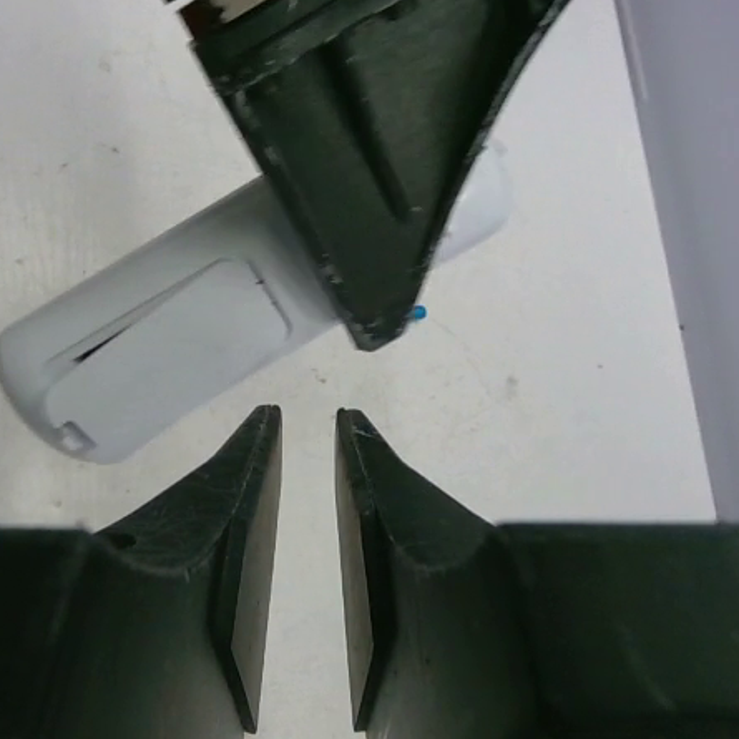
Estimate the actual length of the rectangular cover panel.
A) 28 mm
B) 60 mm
B
